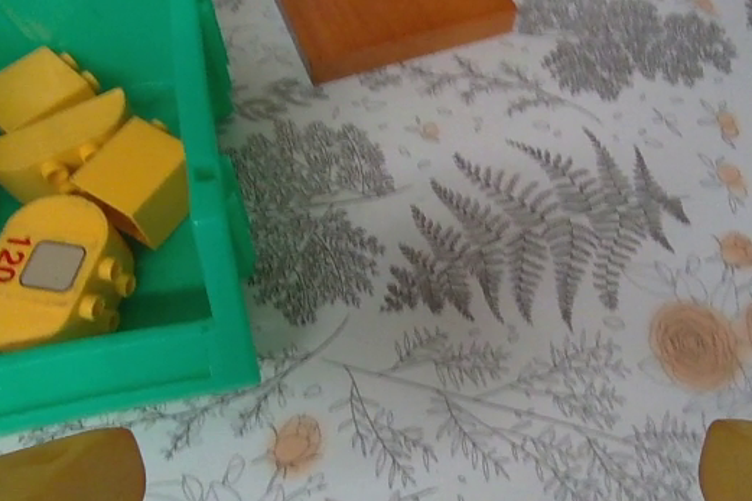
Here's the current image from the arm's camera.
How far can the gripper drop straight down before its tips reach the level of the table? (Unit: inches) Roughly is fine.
5 inches.
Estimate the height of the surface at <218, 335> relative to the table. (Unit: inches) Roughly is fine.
2 inches.
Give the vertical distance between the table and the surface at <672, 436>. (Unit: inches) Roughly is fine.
0 inches.
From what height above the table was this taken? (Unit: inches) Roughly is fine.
9 inches.
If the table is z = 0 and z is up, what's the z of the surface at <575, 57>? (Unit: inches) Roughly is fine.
0 inches.
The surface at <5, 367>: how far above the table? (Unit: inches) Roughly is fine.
2 inches.
